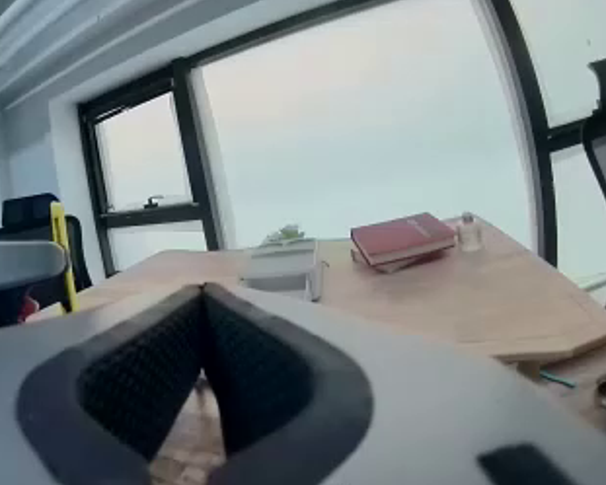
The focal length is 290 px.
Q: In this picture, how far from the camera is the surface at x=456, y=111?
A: Approximately 127.6 cm.
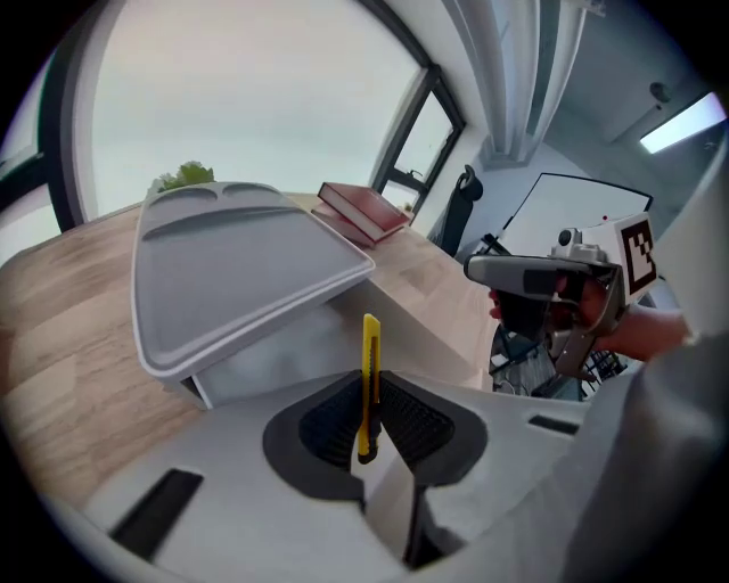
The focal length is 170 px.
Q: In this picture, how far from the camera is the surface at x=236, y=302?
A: Approximately 9.1 cm.
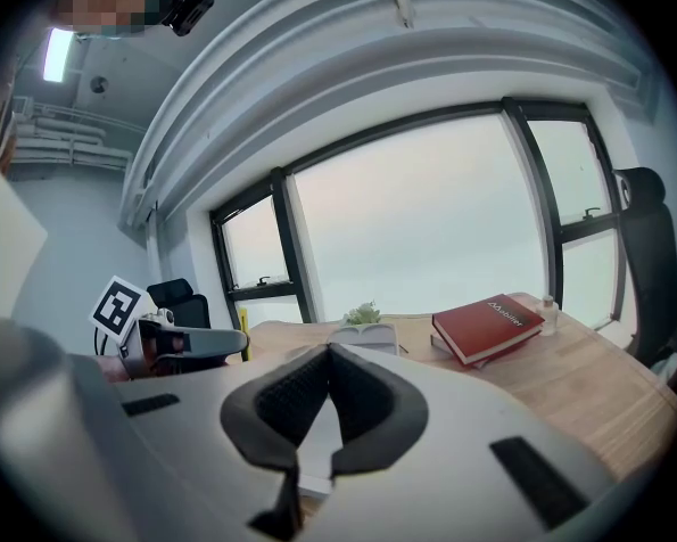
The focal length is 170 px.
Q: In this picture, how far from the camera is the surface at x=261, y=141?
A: Approximately 80.5 cm.
